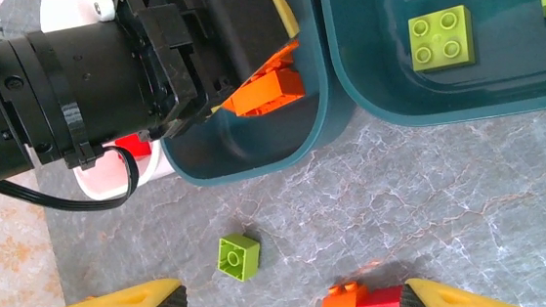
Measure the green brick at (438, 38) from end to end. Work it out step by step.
True size ≈ 3.4 cm
Endpoints: (410, 42), (472, 35)
Size in the image = √((472 - 410)² + (42 - 35)²) = 62 px
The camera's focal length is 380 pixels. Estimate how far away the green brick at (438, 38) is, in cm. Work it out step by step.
Depth = focal length × true size / size in the image = 380 × 3.4 / 62 = 20.8 cm
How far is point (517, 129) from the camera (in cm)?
22.1
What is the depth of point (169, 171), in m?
0.365
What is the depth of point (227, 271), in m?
0.345
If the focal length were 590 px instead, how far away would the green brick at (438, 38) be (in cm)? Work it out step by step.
Depth = focal length × true size / size in the image = 590 × 3.4 / 62 = 32.4 cm
